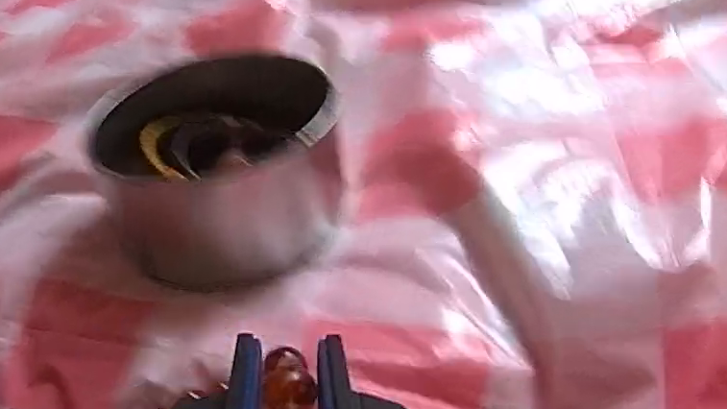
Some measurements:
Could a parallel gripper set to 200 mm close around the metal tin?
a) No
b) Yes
b)
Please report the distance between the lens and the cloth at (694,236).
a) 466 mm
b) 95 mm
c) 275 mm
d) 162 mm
d)
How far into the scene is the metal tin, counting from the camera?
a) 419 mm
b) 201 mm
b)
